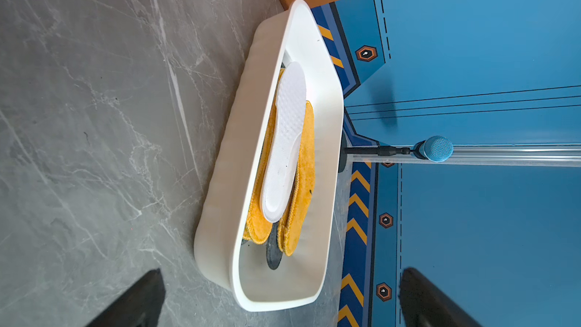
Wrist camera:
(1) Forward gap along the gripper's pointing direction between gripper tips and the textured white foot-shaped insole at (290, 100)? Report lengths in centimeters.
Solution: 27.1 cm
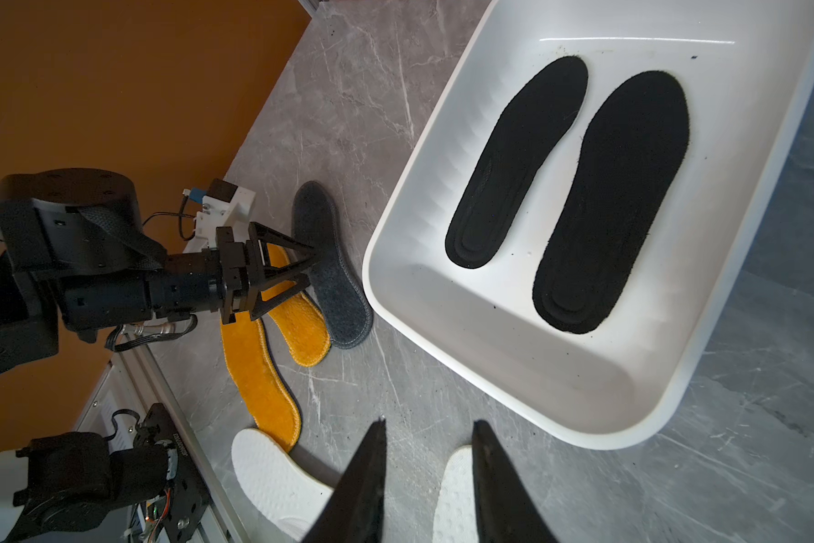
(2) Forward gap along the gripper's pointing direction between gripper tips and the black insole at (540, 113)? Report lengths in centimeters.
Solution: 29.1 cm
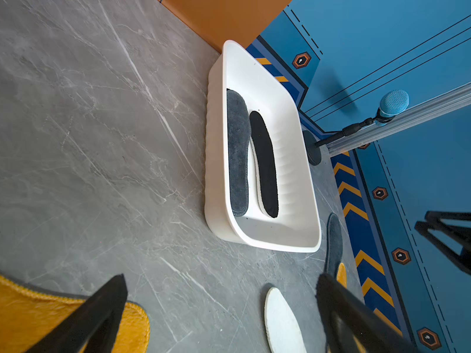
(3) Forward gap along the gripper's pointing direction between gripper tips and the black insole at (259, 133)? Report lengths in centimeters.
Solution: 37.5 cm
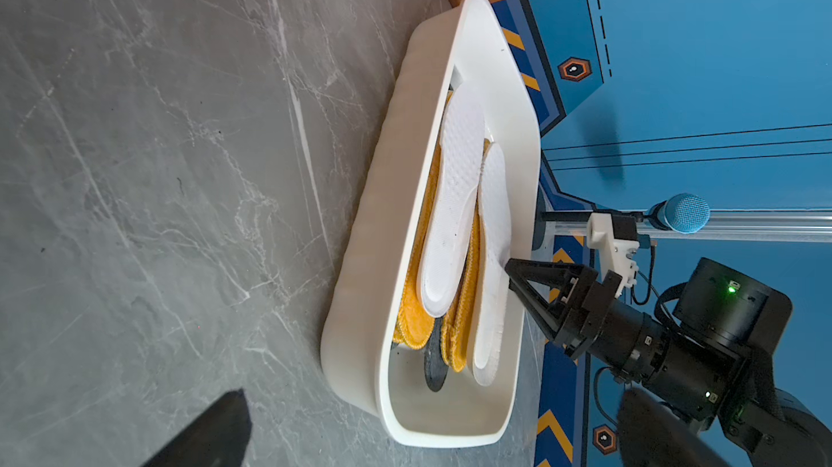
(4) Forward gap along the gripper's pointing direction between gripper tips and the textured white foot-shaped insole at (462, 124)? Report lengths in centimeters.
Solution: 29.6 cm
